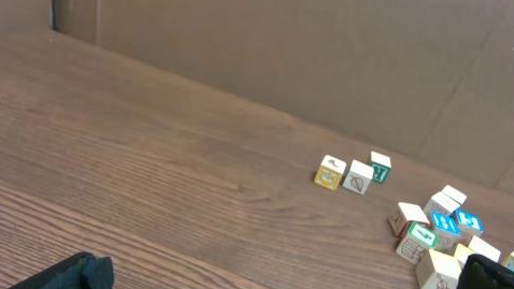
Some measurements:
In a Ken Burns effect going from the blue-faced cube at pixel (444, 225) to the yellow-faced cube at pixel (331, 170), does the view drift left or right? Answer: left
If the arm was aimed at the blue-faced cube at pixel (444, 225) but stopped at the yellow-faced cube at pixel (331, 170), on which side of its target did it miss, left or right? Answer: left
